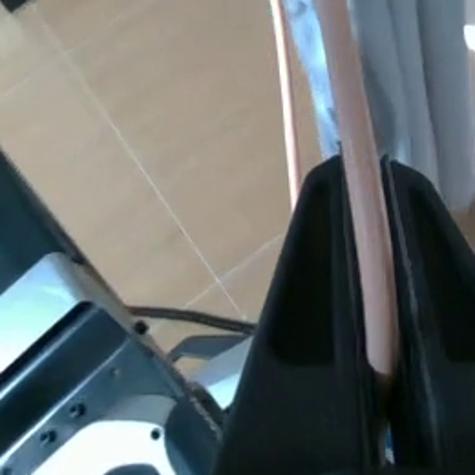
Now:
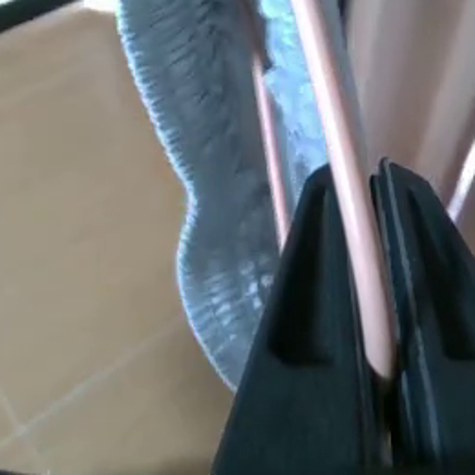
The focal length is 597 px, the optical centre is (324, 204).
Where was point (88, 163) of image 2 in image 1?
[253, 37]
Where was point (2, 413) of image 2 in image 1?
[202, 267]
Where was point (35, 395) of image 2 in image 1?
[227, 252]
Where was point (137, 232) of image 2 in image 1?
[305, 101]
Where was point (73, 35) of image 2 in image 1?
out of view
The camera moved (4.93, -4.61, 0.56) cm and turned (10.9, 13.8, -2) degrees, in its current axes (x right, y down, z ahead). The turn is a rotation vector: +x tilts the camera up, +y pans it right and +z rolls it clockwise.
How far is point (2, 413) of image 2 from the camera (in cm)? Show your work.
In image 1: (202, 267)
Lens distortion: too large to triangulate
Depth: about 108.9 cm
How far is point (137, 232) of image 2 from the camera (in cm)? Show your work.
In image 1: (305, 101)
Lens distortion: small
Without the rotation = (305, 101) rotated by (-10.9, -13.8, 2) degrees = (160, 211)
Shift in x = 160 - 137 = 23 px
Pixels from centre = 160 - 324 = -164 px
Depth = (focal length * move right - pixels from centre * move ahead) / shift = (597 * 4.93 - (-164) * 0.56) / 23 = (2943.21 - (-91.84)) / 23 = 3035.05 / 23 = 132.0 cm
